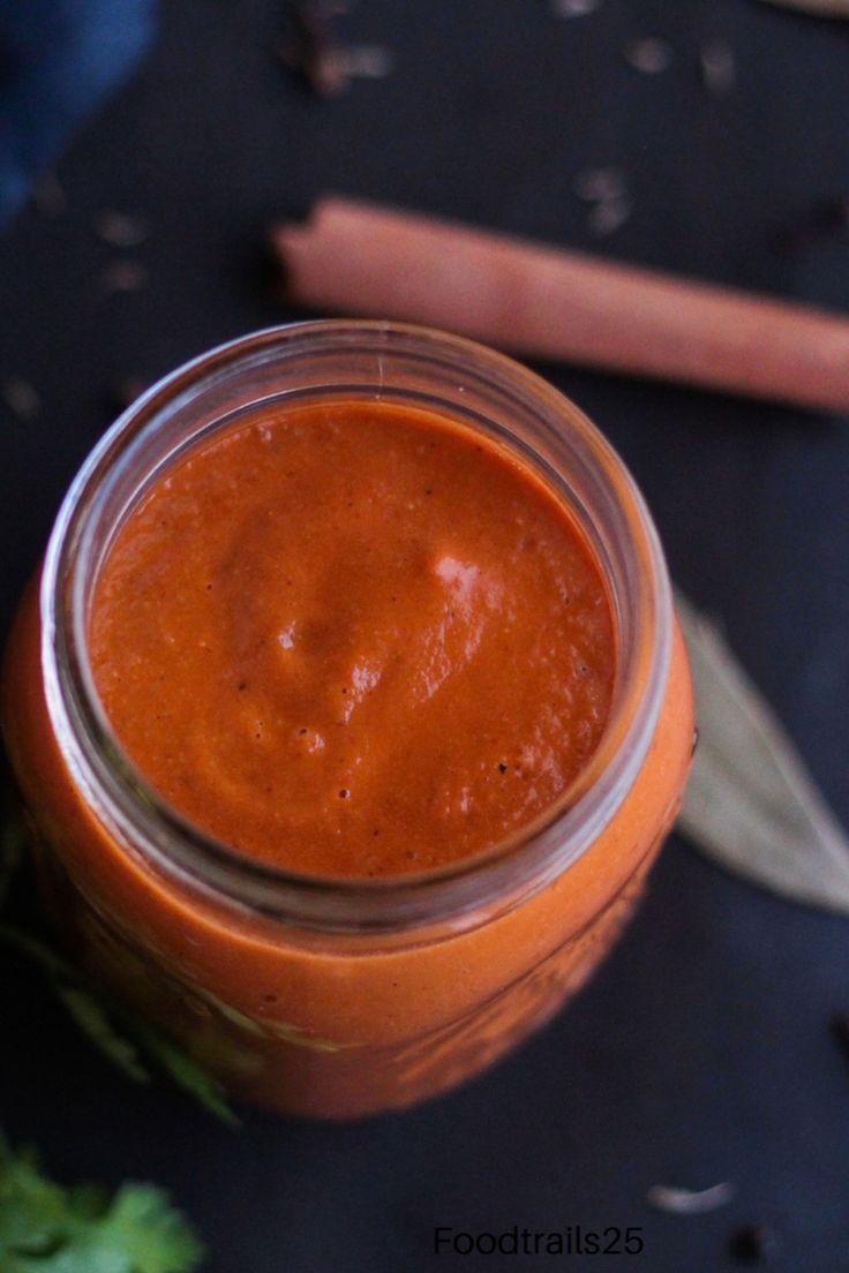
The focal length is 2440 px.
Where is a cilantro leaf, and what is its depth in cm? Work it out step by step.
Location: (183, 1071)
Edge pixels: (127, 1021), (240, 1124)
Size in pixels = √((240 − 127)² + (1124 − 1021)²) = 153 px
Actual size ≈ 2.0 cm
Distance from the camera = focal length × actual size ÷ size in pixels = 2440 × 2.0 ÷ 153 = 31.9 cm
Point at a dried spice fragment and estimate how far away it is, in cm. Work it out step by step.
Location: (689, 1198)
Edge pixels: (646, 1199), (734, 1196)
Size in pixels = √((734 − 646)² + (1199 − 1196)²) = 88 px
Actual size ≈ 1.2 cm
Distance from the camera = focal length × actual size ÷ size in pixels = 2440 × 1.2 ÷ 88 = 33.3 cm
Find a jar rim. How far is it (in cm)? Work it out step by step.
Location: (285, 884)
Edge pixels: (46, 559), (641, 762)
Size in pixels = √((641 − 46)² + (762 − 559)²) = 629 px
Actual size ≈ 6.6 cm
Distance from the camera = focal length × actual size ÷ size in pixels = 2440 × 6.6 ÷ 629 = 25.6 cm
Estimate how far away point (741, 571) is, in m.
0.358
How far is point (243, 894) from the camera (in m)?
0.252
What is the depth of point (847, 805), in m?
0.353
